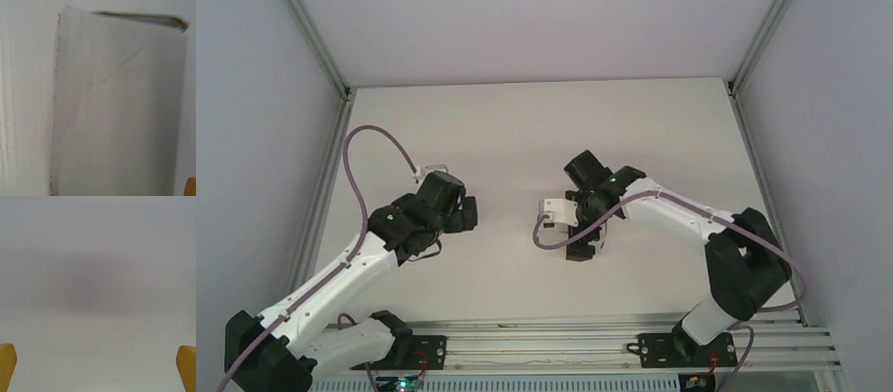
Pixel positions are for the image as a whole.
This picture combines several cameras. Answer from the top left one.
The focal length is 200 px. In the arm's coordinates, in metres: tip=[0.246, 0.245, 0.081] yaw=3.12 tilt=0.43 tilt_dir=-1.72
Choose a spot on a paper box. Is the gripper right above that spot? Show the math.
Paper box: at (117, 126)
Going straight down, the gripper lands at: (84, 151)
Offset right in the image ≈ 0.028 m
Offset up in the image ≈ 0.020 m
Image right, in the arm's axes = (cos(yaw), sin(yaw)) = (cos(3.12), sin(3.12)) = (-1.000, 0.022)
Image up, in the arm's axes = (-sin(yaw), cos(yaw)) = (-0.022, -1.000)
Move = offset right × image right + offset up × image up = 0.028 × (-1.000, 0.022) + 0.020 × (-0.022, -1.000) = (-0.028, -0.019) m
Goal = tip + move = (0.246, 0.245) + (-0.028, -0.019) = (0.218, 0.226) m
Length of the move = √((-0.028)² + (-0.019)²) = 0.034 m
Lined up (within 0.02 m)? 0.034 ≥ 0.02, so no
